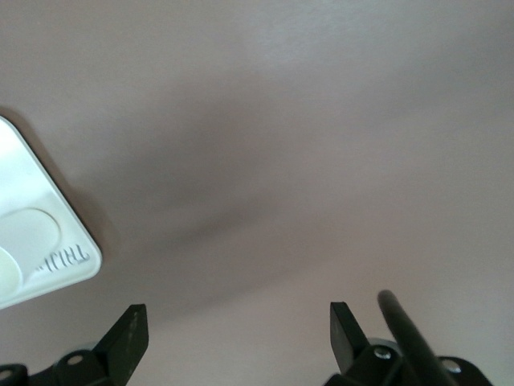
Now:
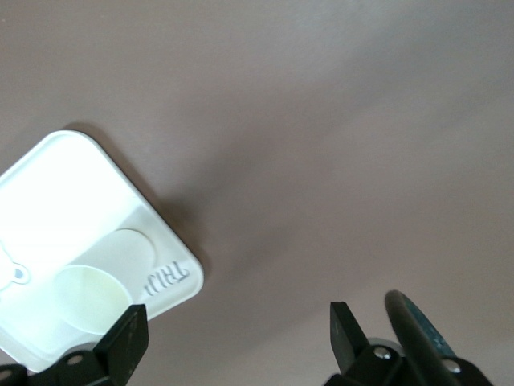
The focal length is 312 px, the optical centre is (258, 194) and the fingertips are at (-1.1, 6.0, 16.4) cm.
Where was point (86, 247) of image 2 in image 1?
out of view
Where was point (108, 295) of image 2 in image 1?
[2, 266]
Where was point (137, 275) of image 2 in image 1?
[39, 252]
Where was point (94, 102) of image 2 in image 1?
[19, 93]
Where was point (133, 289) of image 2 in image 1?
[29, 264]
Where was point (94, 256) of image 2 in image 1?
out of view
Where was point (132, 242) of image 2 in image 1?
[40, 222]
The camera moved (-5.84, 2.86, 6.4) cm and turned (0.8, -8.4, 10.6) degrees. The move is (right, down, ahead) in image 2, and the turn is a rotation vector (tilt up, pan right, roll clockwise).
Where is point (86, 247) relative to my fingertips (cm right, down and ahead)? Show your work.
Match in image 1: out of view, so can't triangulate
Depth by eye: about 34.7 cm
Right of the camera: about -19.4 cm
Down from the camera: about 6.0 cm
Offset = (right, down, depth) - fingertips = (-19.4, 6.0, 34.7) - (-1.1, 6.0, 16.4) = (-18.3, 0.0, 18.3) cm
If I closed now, would that point be between the fingertips? no
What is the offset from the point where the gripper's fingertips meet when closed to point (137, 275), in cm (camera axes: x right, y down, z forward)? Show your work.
Match in image 1: (39, 252)
Lens distortion: small, but the parallax is too slight for a reliable depth
Depth by eye: about 29.8 cm
Right of the camera: about -11.7 cm
Down from the camera: about 7.8 cm
Offset = (right, down, depth) - fingertips = (-11.7, 7.8, 29.8) - (-1.1, 6.0, 16.4) = (-10.6, 1.8, 13.4) cm
If I closed now, would that point be between the fingertips? no
